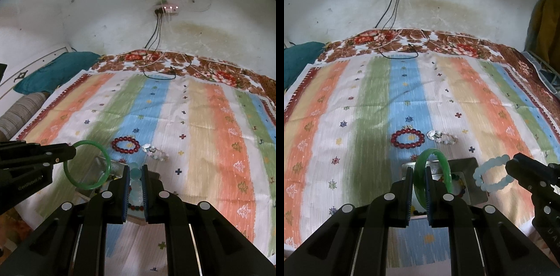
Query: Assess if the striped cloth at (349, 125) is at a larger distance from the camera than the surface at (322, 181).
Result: Yes
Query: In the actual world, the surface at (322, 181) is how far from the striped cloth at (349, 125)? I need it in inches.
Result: 6.5
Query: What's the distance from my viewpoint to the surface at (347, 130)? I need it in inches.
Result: 12.4
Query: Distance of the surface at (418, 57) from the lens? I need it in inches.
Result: 23.2
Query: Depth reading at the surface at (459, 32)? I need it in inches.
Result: 29.9
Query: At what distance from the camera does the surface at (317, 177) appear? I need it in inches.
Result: 9.1
